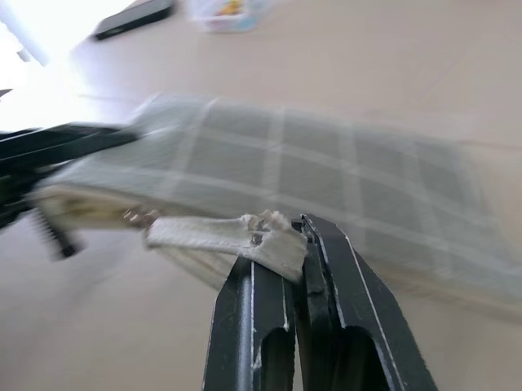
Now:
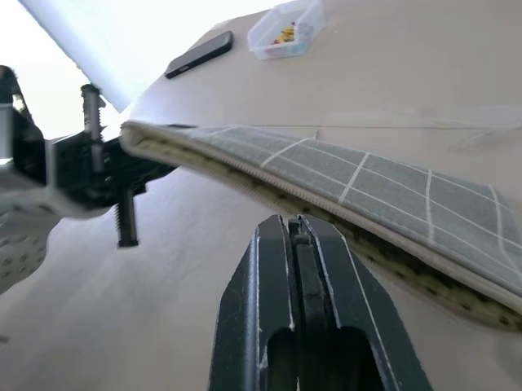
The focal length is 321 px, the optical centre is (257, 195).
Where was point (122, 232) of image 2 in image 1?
moved
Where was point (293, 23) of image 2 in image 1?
out of view
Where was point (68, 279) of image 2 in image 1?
out of view
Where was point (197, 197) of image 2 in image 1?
hidden
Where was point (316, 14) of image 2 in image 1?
out of view
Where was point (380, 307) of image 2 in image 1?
on the gripper
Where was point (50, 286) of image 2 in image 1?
out of view
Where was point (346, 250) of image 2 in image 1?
on the gripper
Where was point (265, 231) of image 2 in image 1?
on the gripper
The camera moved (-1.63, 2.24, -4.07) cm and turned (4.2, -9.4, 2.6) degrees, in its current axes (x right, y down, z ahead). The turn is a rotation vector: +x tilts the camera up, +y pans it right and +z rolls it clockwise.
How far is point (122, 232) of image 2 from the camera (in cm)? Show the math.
Match in image 1: it moved, so can't triangulate
Estimated depth ≈ 25.3 cm
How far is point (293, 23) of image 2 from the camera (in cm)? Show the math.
Match in image 1: out of view, so can't triangulate
Estimated depth ≈ 56.6 cm
